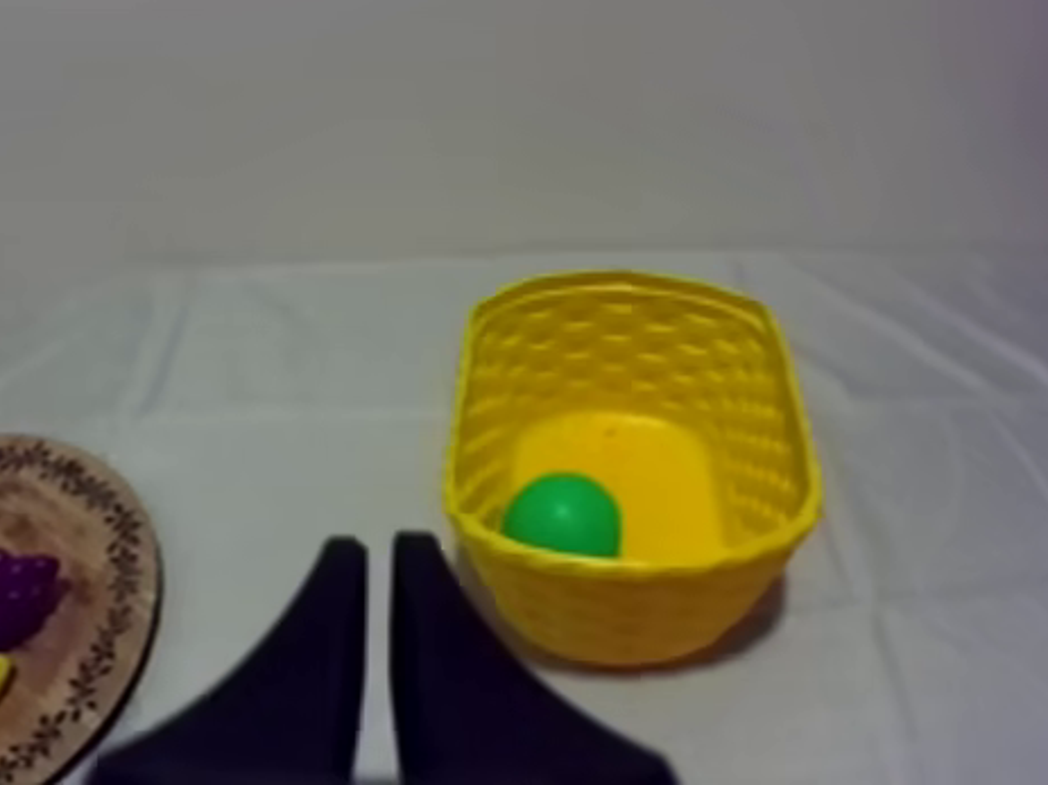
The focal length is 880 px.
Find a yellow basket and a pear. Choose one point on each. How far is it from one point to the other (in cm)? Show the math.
Yellow basket: pixel (637, 605), depth ≈ 36.5 cm
Pear: pixel (576, 505), depth ≈ 43.7 cm
Difference across the image ≈ 3.7 cm
Depth difference = 43.7 − 36.5 = 7.2 cm
Distance = √(difference across the image² + depth difference²) = √(3.7² + 7.2²) = 8.1 cm
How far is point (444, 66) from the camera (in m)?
0.64
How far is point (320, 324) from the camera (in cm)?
66.4
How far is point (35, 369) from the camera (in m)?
0.65
